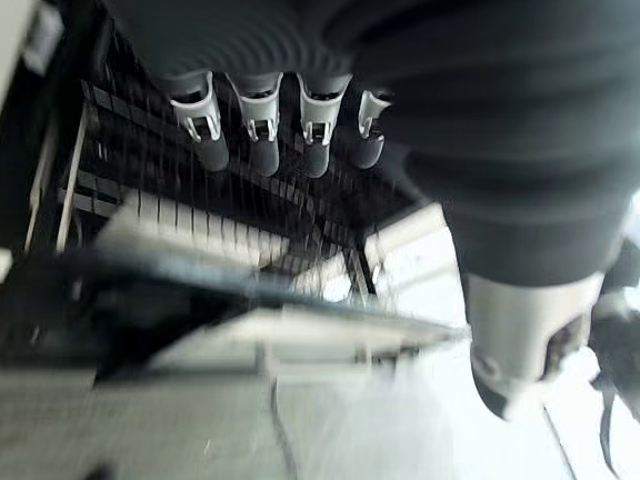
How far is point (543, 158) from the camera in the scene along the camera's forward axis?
0.180ft

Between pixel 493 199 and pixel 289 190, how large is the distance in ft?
1.745

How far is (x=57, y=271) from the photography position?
0.180 m

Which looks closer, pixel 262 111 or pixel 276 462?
pixel 262 111

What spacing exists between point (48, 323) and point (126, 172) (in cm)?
26.0

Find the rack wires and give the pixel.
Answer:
[179, 221]

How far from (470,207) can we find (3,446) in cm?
76.9

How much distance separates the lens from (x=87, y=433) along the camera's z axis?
1.992 ft

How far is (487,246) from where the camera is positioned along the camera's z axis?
7.2 centimetres

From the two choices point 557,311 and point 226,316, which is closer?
point 557,311

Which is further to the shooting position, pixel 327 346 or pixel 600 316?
pixel 327 346

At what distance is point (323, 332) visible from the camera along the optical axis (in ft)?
1.042

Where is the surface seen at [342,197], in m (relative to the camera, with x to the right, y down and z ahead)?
(0.039, -0.076, 0.614)

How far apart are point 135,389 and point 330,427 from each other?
59.0 centimetres

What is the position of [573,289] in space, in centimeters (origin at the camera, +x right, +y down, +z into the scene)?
(5.2, 1.0, 7.1)

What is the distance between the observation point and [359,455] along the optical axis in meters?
1.066

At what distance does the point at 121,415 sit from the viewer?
0.660 metres

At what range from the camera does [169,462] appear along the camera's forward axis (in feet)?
2.237
